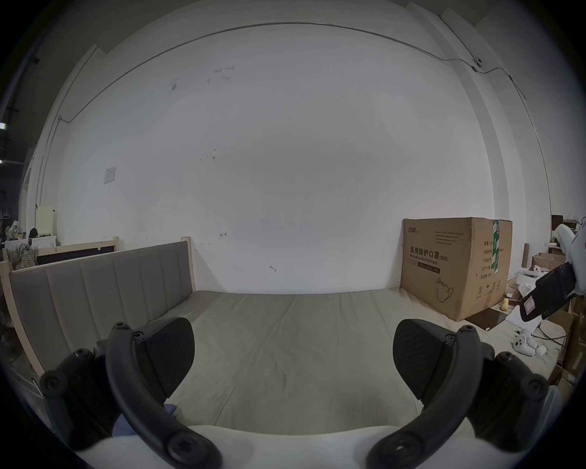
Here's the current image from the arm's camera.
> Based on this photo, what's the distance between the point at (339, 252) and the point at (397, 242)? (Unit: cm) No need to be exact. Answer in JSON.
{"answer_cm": 45}
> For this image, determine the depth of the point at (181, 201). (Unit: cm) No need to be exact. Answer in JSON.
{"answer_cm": 114}
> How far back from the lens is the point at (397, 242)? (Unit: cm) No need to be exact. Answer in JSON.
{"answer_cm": 115}
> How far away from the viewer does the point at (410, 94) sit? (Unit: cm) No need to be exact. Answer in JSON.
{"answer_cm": 105}
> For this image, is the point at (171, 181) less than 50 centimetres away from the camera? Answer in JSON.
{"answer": false}
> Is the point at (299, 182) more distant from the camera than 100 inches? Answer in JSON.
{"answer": false}
